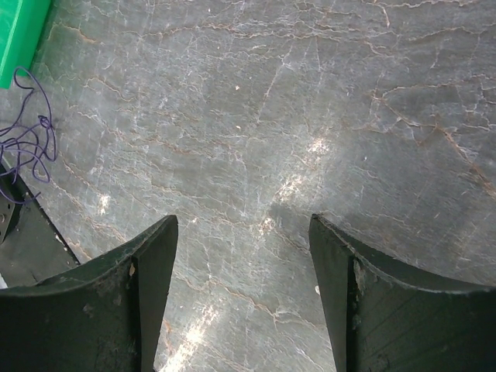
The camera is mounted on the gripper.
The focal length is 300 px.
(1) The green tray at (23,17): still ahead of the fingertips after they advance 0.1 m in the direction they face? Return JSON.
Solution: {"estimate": true}
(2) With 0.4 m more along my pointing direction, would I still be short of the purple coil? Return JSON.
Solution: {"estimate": false}
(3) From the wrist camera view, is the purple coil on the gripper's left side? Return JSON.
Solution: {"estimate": true}
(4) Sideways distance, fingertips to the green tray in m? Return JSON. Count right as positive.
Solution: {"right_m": -0.209}
